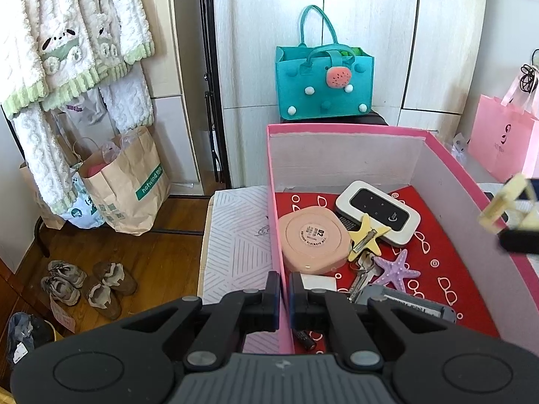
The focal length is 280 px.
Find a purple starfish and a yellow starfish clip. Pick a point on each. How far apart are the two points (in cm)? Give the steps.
Purple starfish: pixel (394, 271), depth: about 25.8 cm
Yellow starfish clip: pixel (365, 239), depth: about 27.7 cm
Offset across the image: about 4.1 cm
Depth offset = 27.7 - 25.8 = 1.9 cm
Distance = sqrt(offset across the image^2 + depth offset^2) = sqrt(4.1^2 + 1.9^2) = 4.5 cm
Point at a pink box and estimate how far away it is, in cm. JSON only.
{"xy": [311, 157], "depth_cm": 32.3}
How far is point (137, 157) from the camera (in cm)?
89.6
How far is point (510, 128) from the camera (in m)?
0.680
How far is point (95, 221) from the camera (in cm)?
94.8
